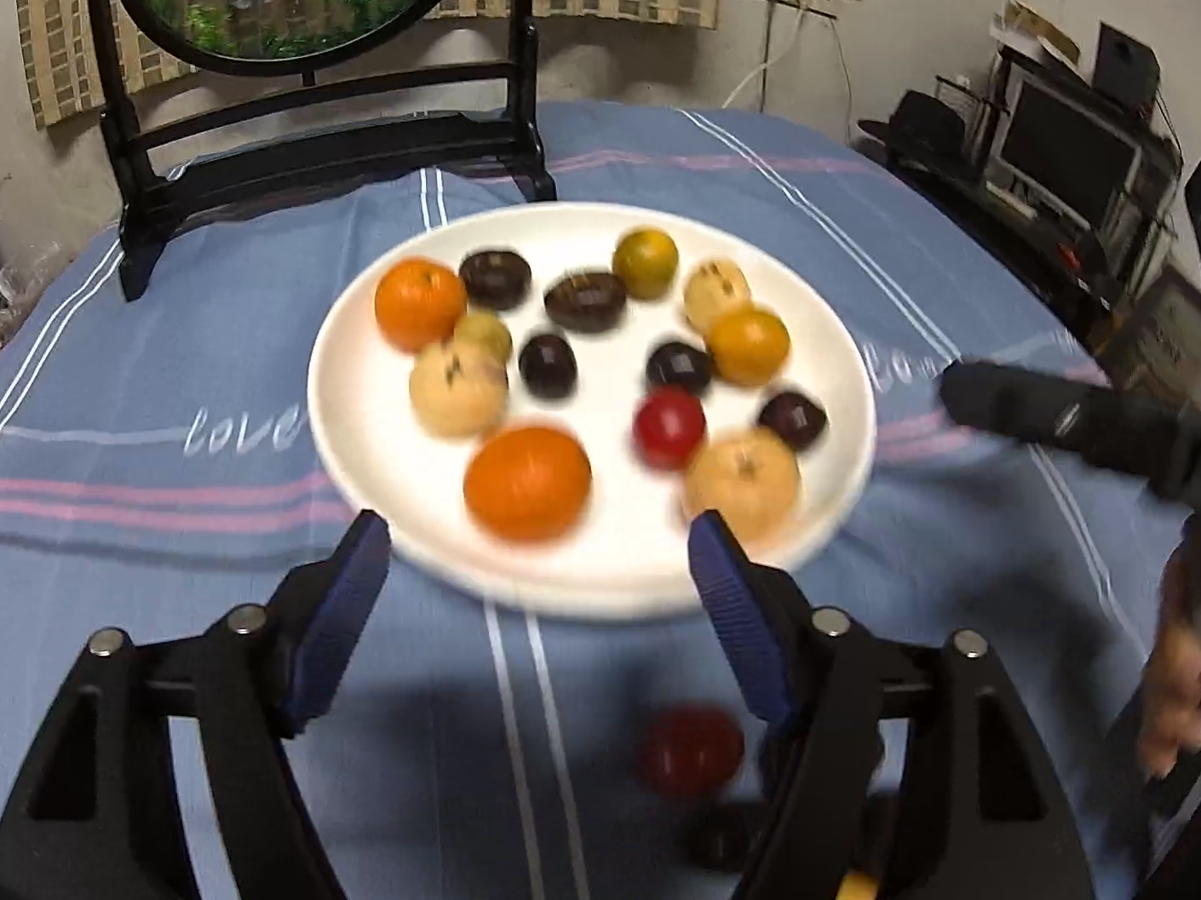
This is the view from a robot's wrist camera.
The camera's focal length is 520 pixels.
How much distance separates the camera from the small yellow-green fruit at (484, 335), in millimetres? 231 mm
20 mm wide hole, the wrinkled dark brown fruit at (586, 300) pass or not no
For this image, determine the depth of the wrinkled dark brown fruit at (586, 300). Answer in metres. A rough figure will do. 0.26 m
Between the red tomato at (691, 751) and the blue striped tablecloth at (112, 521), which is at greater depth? the blue striped tablecloth
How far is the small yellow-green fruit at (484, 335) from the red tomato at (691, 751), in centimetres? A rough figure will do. 18 cm
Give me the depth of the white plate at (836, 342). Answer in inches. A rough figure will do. 9 in
